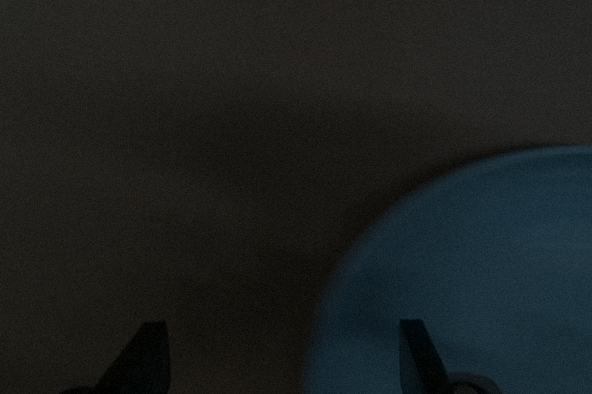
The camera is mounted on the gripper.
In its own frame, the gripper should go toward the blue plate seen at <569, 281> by 0.107 meters right and 0.010 meters up.
